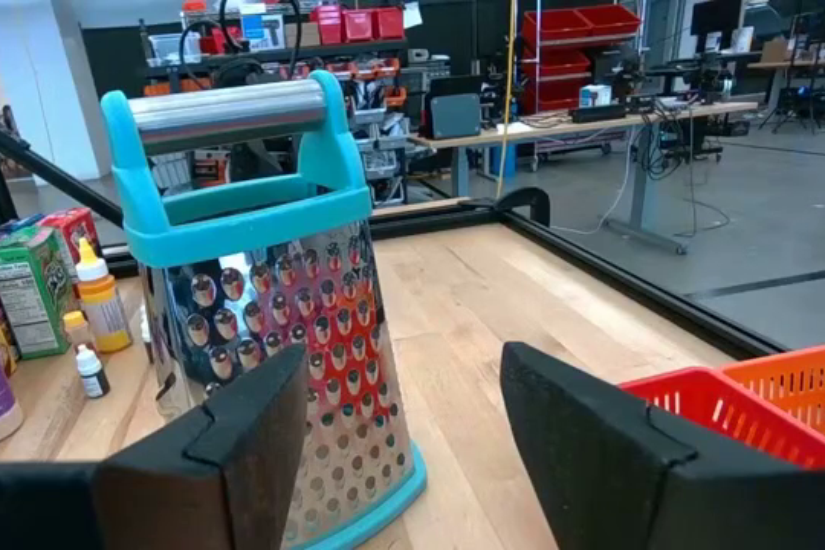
Suppose a grasp at the current spot misses the yellow cap @ <75, 321>. Seen from the camera, which side of the empty grasp is the yellow cap @ <75, 321> on, left or right?
=> left
Which direction in the picture, left or right, would the yellow cap @ <75, 321> travel if it were pushed directly away from the gripper?
=> left
